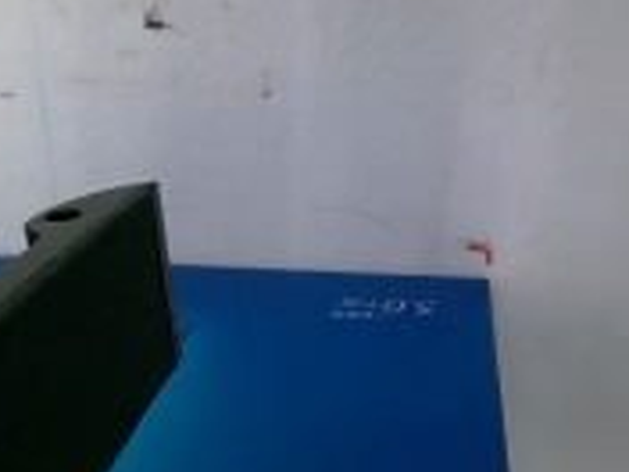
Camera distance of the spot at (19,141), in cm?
29 cm
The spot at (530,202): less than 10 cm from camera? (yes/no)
No
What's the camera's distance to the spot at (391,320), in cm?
25 cm
